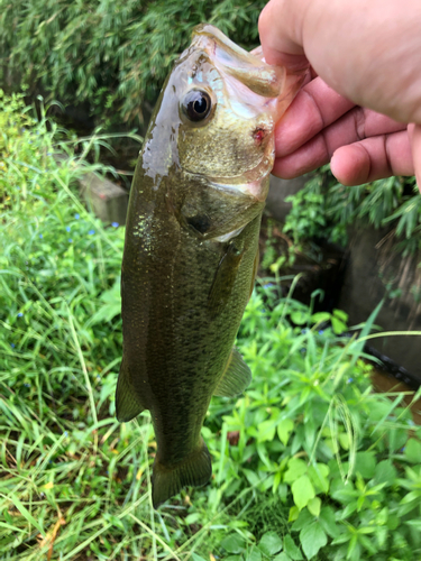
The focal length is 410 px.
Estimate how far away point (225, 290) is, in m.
0.238
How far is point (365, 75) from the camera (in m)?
0.177
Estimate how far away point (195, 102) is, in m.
0.211
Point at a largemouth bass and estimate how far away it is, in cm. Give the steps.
Pixel: (197, 247)
Edges: (156, 506), (223, 35)
Span in pixels = sqrt((223 - 156)**2 + (506 - 35)**2) = 476 px
Physical span ~ 26.0 cm
Distance from the camera = focal length * physical span / span in pixels = 410 * 26.0 / 476 = 22.4 cm
